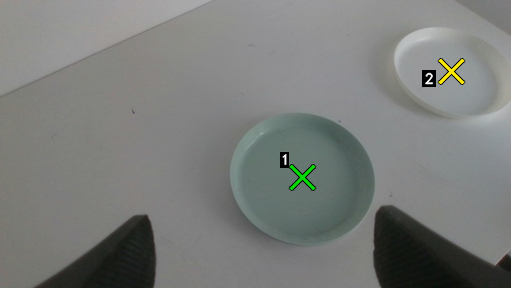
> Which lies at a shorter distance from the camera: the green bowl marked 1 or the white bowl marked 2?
green bowl
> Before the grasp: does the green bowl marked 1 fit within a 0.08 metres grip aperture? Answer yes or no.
no
